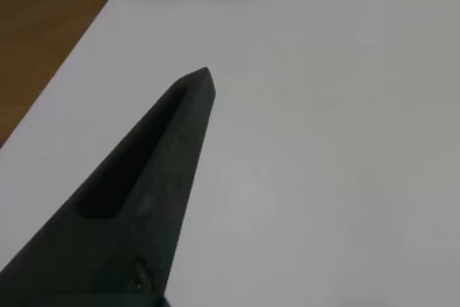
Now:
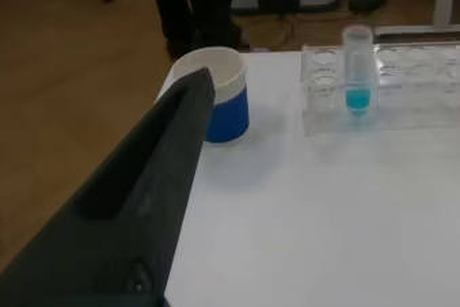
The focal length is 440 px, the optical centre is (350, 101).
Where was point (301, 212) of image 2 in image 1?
[299, 12]
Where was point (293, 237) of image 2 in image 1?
[290, 28]
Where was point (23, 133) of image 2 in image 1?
[26, 69]
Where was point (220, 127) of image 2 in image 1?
out of view
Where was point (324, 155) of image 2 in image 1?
out of view
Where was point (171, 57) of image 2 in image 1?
out of view
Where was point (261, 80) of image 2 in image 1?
out of view
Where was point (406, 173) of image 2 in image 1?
out of view
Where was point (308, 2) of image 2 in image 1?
out of view
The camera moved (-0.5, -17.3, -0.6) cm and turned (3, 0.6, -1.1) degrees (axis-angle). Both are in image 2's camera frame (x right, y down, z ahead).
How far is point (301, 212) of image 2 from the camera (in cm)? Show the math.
Match in image 1: (299, 12)
Lens distortion: small
Corrected for the turn = (299, 12) rotated by (-3, -0.6, 1.1) degrees = (296, 35)
Disparity in y = 35 - 212 = -177 px
Pixels from centre = 35 - 101 = -66 px
Depth = (focal length × move down - pixels from centre × move ahead) / disparity = (440 × (-17.3) - (-66) × (-0.6)) / (-177) = (-7612 - 39.6) / (-177) = -7651.6 / (-177) = 43.2 cm
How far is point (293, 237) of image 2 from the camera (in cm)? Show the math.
Match in image 1: (290, 28)
Lens distortion: small
Corrected for the turn = (290, 28) rotated by (-3, -0.6, 1.1) degrees = (287, 50)
Disparity in y = 50 - 237 = -187 px
Pixels from centre = 50 - 101 = -51 px
Depth = (focal length × move down - pixels from centre × move ahead) / disparity = (440 × (-17.3) - (-51) × (-0.6)) / (-187) = (-7612 - 30.6) / (-187) = -7642.6 / (-187) = 40.9 cm
